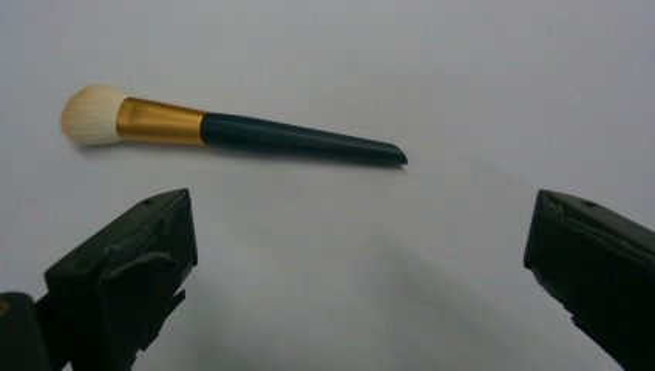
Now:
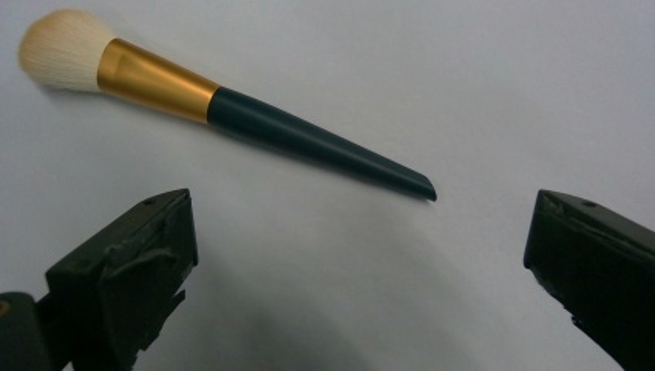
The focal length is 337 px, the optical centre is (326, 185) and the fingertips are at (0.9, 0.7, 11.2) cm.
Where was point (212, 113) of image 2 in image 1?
[204, 131]
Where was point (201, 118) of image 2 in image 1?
[196, 139]
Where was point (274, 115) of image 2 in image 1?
[253, 122]
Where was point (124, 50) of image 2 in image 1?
[134, 102]
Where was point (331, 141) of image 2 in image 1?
[305, 132]
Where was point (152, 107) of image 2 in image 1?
[158, 141]
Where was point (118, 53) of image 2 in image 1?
[130, 105]
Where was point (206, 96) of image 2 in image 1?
[197, 120]
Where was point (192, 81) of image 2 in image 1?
[186, 112]
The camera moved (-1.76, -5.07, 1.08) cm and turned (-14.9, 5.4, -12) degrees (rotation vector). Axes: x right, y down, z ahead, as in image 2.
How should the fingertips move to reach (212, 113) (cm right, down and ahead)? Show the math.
In image 1: (204, 131)
Lens distortion: small
Without the rotation = (204, 131) rotated by (14.9, -5.4, 12) degrees = (179, -1)
Parallax in y = -1 - 113 = -114 px
Pixels from centre = -1 - 185 = -186 px
Depth = (focal length · move down - pixels from centre · move ahead) / parallax = (337 · (-5.07) - (-186) · 1.08) / (-114) = (-1708.59 - (-200.88)) / (-114) = -1507.71 / (-114) = 13.2 cm
Right of the camera = (x - centre x) · depth / focal length = (212 - 326) · 13.2 / 337 = -4.5 cm
Down from the camera = (y - centre y) · depth / focal length = (113 - 185) · 13.2 / 337 = -2.8 cm
From the fingertips = (right, down, depth) - fingertips = (-4.5, -2.8, 13.2) - (0.9, 0.7, 11.2) = (-5.4, -3.5, 2.0) cm
Between the fingers? no
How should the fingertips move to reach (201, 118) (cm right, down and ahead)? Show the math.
In image 1: (196, 139)
Lens distortion: small
Without the rotation = (196, 139) rotated by (14.9, -5.4, 12) degrees = (169, 6)
Parallax in y = 6 - 118 = -112 px
Pixels from centre = 6 - 185 = -179 px
Depth = (focal length · move down - pixels from centre · move ahead) / parallax = (337 · (-5.07) - (-179) · 1.08) / (-112) = (-1708.59 - (-193.32)) / (-112) = -1515.27 / (-112) = 13.5 cm
Right of the camera = (x - centre x) · depth / focal length = (201 - 326) · 13.5 / 337 = -5.0 cm
Down from the camera = (y - centre y) · depth / focal length = (118 - 185) · 13.5 / 337 = -2.7 cm
From the fingertips = (right, down, depth) - fingertips = (-5.0, -2.7, 13.5) - (0.9, 0.7, 11.2) = (-5.9, -3.4, 2.3) cm
Between the fingers? no
